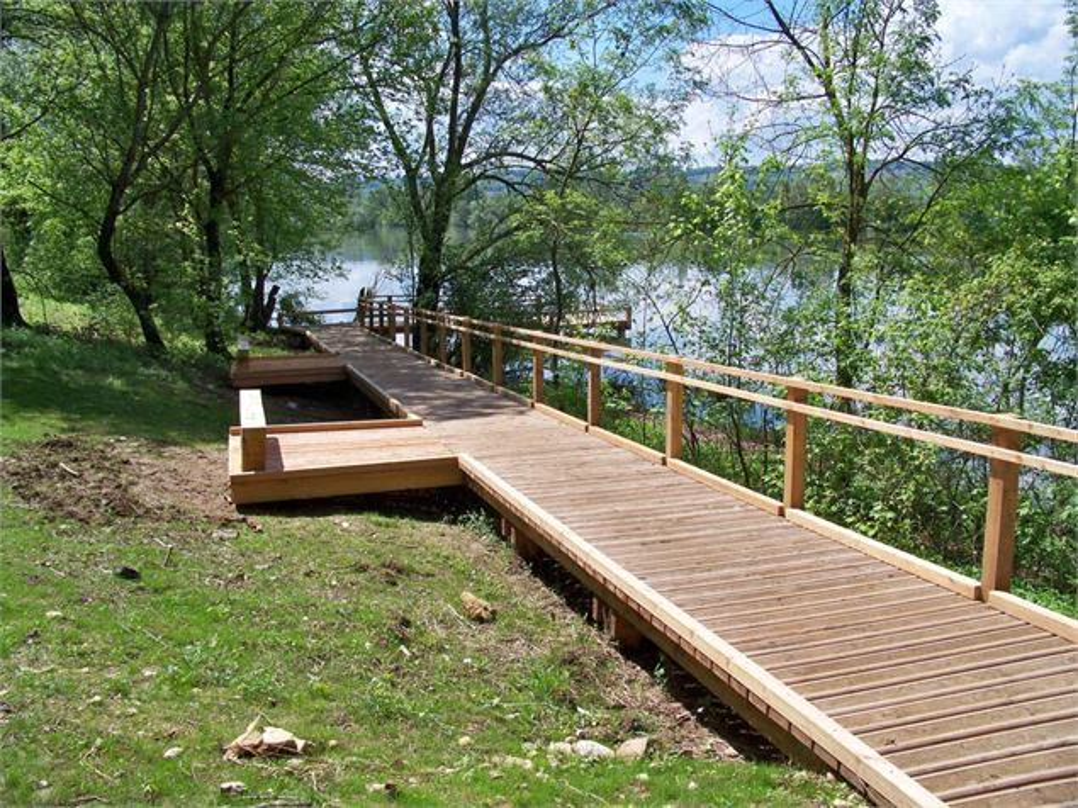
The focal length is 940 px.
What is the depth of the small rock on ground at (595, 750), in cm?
400.4
